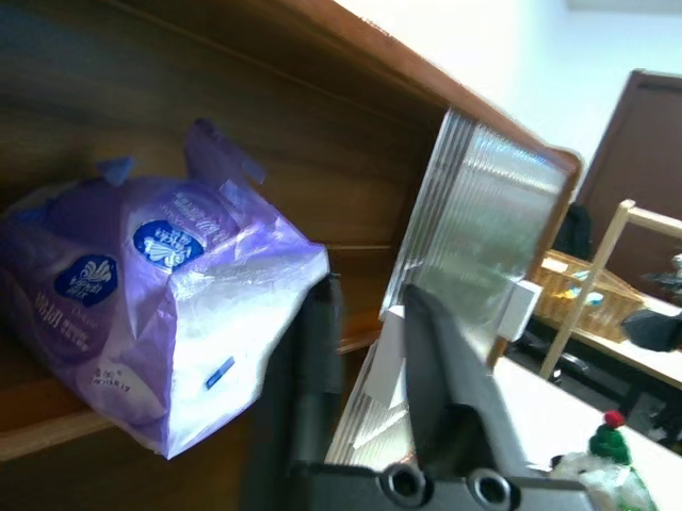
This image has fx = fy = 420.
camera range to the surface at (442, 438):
7.8 cm
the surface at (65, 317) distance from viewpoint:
15.7 cm
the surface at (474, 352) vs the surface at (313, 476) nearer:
The surface at (313, 476)
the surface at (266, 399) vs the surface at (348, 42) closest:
The surface at (266, 399)
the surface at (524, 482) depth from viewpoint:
5.9 cm
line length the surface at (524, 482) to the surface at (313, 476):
3.0 cm
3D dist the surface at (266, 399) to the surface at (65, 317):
12.0 cm
